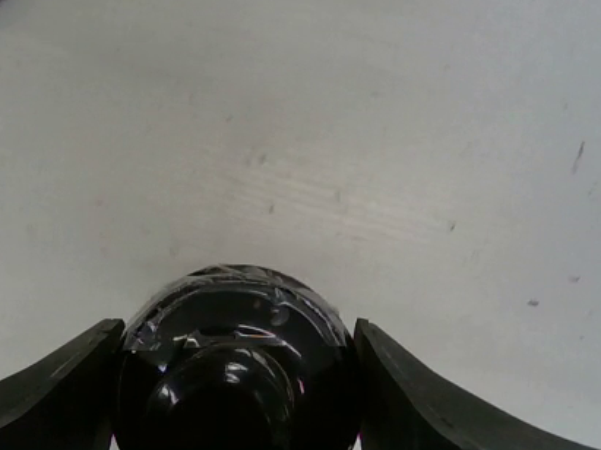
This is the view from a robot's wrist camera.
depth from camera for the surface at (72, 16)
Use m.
0.255
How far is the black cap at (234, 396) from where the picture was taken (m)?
0.106
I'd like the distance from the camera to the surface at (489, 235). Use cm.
26.7
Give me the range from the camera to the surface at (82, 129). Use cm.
25.4
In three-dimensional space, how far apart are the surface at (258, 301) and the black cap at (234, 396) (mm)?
22
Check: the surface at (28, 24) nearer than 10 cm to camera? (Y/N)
N.
